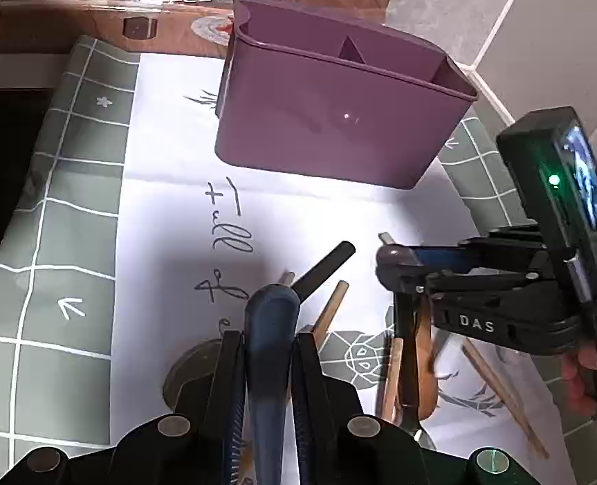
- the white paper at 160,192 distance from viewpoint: 0.28 meters
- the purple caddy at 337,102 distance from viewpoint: 0.28 meters
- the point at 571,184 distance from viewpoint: 0.15 meters
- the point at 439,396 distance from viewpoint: 0.25 meters
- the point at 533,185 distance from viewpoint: 0.17 meters
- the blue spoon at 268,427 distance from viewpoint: 0.12 meters
